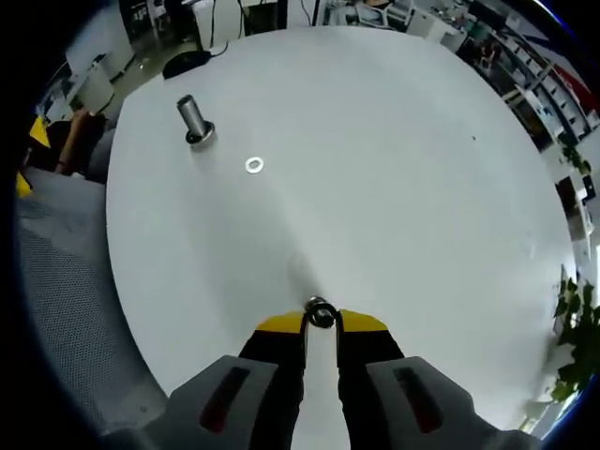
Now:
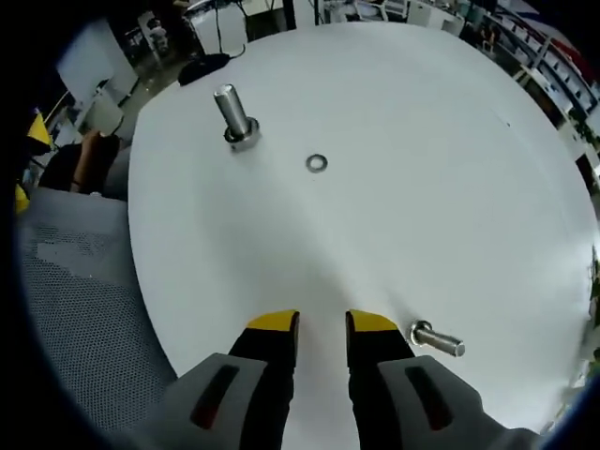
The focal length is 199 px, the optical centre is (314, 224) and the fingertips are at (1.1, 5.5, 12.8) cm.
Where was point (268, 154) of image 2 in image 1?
[219, 155]
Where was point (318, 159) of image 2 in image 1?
[255, 162]
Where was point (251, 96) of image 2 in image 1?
[216, 97]
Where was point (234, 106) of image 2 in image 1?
[193, 113]
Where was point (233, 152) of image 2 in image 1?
[192, 151]
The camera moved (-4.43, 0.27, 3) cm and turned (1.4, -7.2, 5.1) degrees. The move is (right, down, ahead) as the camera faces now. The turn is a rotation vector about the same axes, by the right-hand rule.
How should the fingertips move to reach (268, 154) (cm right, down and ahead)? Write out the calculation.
Same point in image 1: (219, 155)
Lens distortion: too large to triangulate
Depth ≈ 17.8 cm
Right of the camera ≈ -4.3 cm
Down from the camera ≈ -6.7 cm
Offset = (right, down, depth) − fingertips = (-4.3, -6.7, 17.8) − (1.1, 5.5, 12.8) = (-5.4, -12.2, 5.0) cm
Between the fingers? no
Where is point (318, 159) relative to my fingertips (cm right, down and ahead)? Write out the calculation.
Same point in image 1: (255, 162)
Lens distortion: too large to triangulate
Depth ≈ 17.2 cm
Right of the camera ≈ 0.4 cm
Down from the camera ≈ -5.8 cm
Offset = (right, down, depth) − fingertips = (0.4, -5.8, 17.2) − (1.1, 5.5, 12.8) = (-0.7, -11.3, 4.4) cm
Between the fingers? no
